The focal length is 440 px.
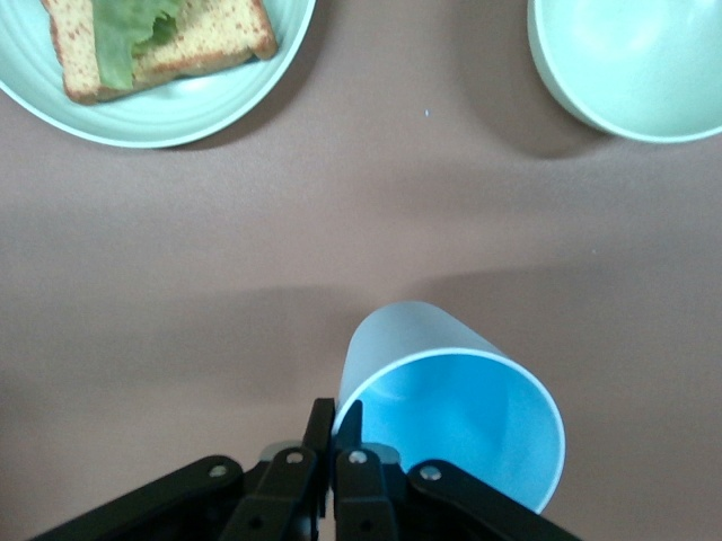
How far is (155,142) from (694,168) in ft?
1.026

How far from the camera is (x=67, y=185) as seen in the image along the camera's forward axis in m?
0.265

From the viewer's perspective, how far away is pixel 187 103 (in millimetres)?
250

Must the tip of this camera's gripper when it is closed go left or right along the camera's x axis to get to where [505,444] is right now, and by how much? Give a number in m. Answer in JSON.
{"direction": "right", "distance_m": 0.062}

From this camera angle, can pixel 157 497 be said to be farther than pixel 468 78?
No

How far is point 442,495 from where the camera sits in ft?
0.333

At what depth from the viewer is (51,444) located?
0.306m

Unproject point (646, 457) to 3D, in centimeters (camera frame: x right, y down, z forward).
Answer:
(19.9, 12.8, 30.6)

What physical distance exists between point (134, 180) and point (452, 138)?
194 mm

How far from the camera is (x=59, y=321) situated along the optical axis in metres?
0.285

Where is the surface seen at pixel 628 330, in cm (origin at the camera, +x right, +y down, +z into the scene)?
(17.3, 3.6, 28.5)

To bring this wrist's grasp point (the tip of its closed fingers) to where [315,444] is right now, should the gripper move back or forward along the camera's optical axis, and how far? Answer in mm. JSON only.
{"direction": "back", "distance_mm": 36}

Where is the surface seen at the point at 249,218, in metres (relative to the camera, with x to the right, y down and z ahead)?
(-0.071, -0.035, 0.269)

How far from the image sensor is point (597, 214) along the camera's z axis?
268mm

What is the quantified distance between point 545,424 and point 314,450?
0.239 feet

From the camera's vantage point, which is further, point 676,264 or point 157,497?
point 676,264

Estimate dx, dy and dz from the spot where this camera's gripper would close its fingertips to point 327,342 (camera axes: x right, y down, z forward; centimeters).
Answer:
(-1.4, -1.8, 12.3)

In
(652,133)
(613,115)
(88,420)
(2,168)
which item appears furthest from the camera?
(88,420)

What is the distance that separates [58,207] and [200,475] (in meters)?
0.237

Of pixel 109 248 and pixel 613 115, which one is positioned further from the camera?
pixel 109 248

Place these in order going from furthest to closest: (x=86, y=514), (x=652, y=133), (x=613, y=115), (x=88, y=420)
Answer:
(x=88, y=420)
(x=613, y=115)
(x=652, y=133)
(x=86, y=514)

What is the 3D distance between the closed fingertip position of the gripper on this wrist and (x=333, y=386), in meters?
0.131

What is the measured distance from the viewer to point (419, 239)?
0.892 ft

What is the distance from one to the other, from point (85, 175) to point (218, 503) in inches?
9.37

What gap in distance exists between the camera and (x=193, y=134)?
0.232m

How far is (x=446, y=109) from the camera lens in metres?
0.255

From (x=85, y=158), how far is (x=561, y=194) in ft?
0.949
